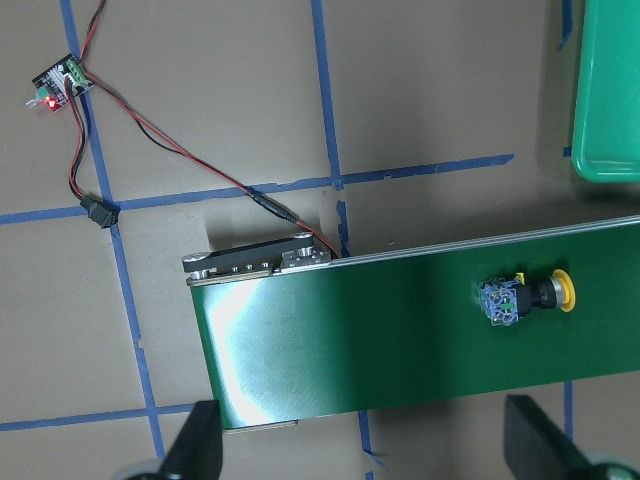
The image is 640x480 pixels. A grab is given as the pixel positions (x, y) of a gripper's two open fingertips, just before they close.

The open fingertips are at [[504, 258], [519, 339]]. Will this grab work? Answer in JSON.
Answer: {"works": true}

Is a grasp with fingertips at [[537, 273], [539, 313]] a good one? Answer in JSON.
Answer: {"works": true}

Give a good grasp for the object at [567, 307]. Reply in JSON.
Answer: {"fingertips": [[522, 267], [529, 320]]}

